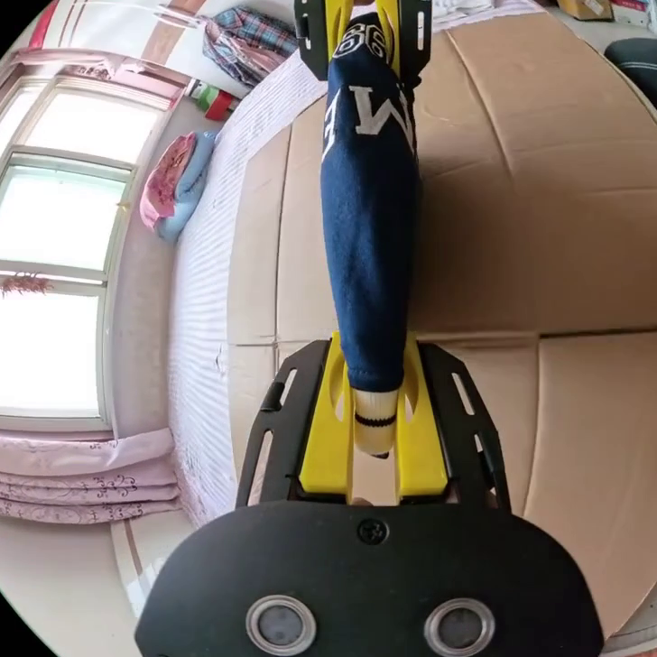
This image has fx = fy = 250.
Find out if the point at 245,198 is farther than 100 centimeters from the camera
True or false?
False.

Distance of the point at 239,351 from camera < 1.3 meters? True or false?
True.

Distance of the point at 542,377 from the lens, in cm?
22.3 centimeters.

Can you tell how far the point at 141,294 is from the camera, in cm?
163.1 centimeters.

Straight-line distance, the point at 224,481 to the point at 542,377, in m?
1.079 meters.

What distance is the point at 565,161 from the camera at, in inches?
7.6 inches.

